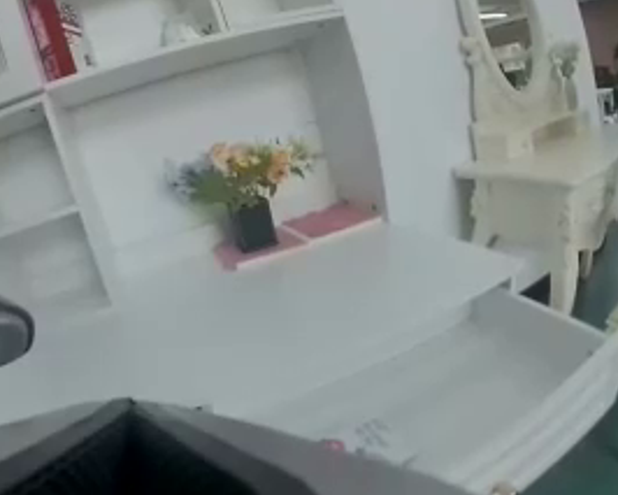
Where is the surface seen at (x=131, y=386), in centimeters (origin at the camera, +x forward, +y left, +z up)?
(45.8, 24.7, -21.5)

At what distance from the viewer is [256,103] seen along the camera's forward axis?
974mm

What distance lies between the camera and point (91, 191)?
78.4 cm

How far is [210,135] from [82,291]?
0.564 metres

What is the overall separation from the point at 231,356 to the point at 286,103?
767mm

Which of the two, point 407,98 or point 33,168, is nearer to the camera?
point 33,168

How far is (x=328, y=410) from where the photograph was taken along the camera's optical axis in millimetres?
570

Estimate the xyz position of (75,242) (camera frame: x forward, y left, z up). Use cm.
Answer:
(80.8, 62.0, 1.0)

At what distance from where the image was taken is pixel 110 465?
8.4 centimetres

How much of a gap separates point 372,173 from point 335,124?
179 millimetres

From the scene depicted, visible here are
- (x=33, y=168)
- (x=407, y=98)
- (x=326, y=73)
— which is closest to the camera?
(x=33, y=168)

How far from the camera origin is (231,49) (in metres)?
0.795

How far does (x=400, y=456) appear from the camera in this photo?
472mm

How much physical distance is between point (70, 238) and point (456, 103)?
4.580 ft

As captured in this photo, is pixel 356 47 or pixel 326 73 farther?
pixel 326 73

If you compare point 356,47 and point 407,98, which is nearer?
point 356,47

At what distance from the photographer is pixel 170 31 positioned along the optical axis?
65.8 centimetres

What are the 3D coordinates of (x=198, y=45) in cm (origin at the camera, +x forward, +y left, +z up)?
(65.4, 19.9, 42.6)

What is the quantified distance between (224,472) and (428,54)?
4.698ft

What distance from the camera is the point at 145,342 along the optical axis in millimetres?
569

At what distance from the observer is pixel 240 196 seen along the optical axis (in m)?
0.775

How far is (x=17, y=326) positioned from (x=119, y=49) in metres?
0.922

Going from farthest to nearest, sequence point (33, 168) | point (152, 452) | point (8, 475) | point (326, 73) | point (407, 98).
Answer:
point (407, 98), point (326, 73), point (33, 168), point (152, 452), point (8, 475)
